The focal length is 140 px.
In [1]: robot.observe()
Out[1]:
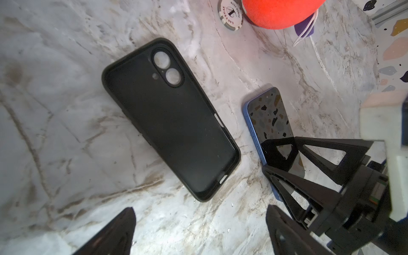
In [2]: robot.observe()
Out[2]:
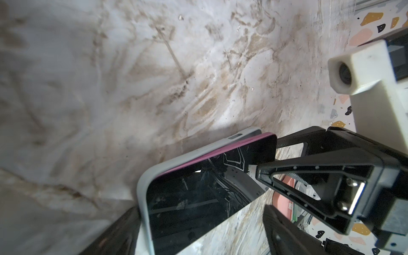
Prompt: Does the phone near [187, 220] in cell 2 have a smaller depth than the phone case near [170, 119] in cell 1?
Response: Yes

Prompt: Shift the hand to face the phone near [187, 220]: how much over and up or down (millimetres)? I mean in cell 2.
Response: 9 to the left and 14 down

